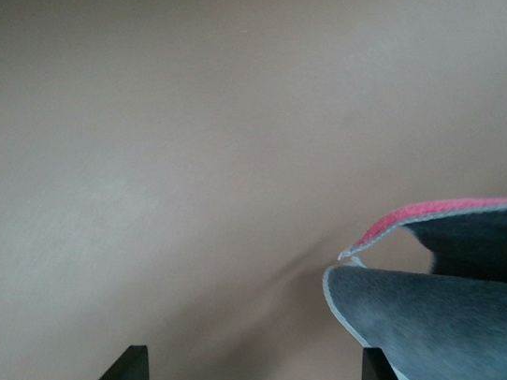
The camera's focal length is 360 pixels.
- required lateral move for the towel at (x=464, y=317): Right
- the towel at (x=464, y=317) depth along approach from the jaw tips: 11 cm
